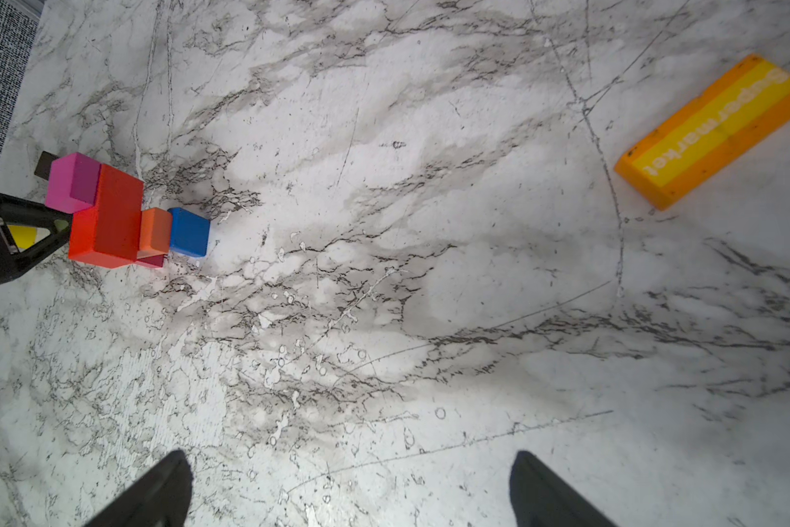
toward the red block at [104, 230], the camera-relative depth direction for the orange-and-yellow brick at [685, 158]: farther
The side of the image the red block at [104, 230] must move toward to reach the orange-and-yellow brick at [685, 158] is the right.
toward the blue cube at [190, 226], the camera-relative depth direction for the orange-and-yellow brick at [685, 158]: farther
